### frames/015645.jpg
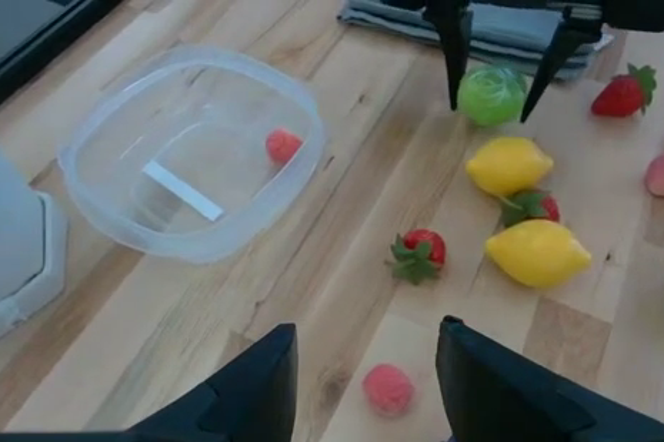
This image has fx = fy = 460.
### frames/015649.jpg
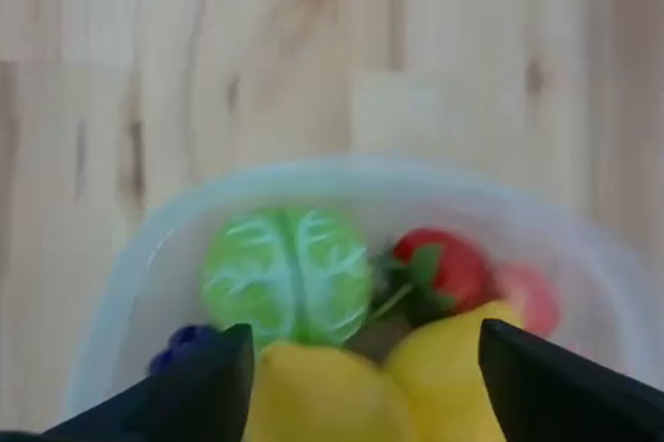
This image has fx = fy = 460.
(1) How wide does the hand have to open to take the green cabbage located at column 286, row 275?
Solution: around 5.0 centimeters
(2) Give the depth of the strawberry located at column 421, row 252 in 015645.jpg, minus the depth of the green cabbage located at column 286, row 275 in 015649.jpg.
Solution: 16.6 centimeters
